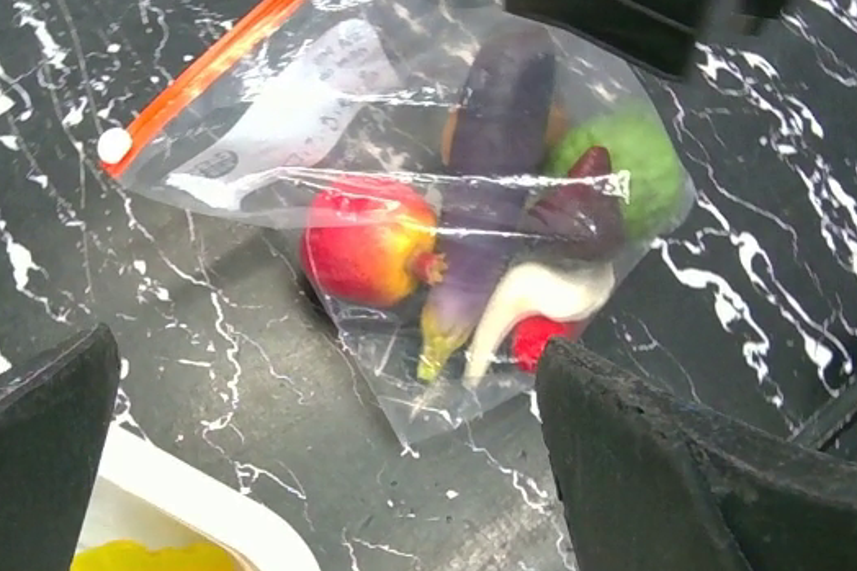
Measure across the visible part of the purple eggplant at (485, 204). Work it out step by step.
True size: about 4.4 cm
Opposite edges: (441, 198), (524, 211)
Apparent size = sqrt((524 - 441)^2 + (211 - 198)^2) = 84 px
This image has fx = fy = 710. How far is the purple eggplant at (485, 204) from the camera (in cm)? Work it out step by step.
Depth = focal length * true size / apparent size = 710 * 4.4 / 84 = 37.2 cm
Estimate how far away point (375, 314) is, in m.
0.400
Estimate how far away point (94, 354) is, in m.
0.136
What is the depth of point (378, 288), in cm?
38.8
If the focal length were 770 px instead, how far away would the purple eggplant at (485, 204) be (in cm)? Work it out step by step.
Depth = focal length * true size / apparent size = 770 * 4.4 / 84 = 40.3 cm
